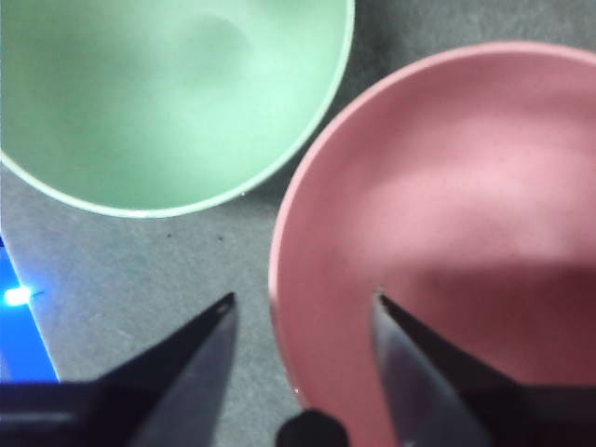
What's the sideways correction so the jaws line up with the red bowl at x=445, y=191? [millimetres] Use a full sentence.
The left/right displacement of the red bowl at x=445, y=191 relative to the tool tip is 68mm to the right.

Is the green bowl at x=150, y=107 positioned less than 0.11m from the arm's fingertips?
nope

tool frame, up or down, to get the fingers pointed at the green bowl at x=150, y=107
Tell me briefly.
Move up.

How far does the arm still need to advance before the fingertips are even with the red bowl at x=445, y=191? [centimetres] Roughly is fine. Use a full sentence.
Projected onto the approach axis, the distance from the fingertips to the red bowl at x=445, y=191 comes to 8cm.

